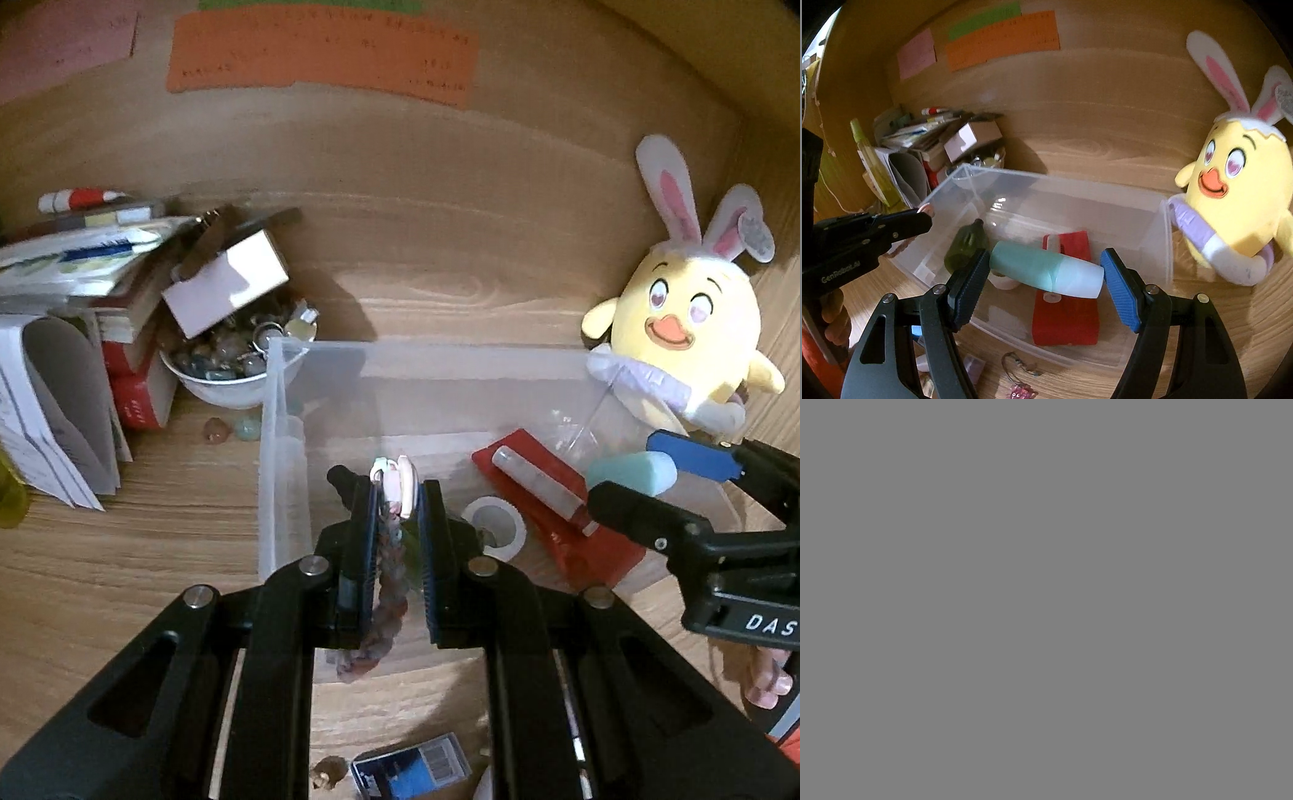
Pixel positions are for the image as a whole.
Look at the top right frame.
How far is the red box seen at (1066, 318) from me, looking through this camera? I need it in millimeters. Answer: Looks like 134mm.
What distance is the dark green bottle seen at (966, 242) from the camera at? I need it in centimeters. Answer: Roughly 18.0cm.
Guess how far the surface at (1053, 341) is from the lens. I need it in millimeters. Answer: Roughly 129mm.
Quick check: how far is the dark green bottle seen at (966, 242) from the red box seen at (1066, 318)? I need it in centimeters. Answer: Straight line: 12.1cm.
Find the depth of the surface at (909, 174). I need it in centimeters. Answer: It's roughly 26.0cm from the lens.
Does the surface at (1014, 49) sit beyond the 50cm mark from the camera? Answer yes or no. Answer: no
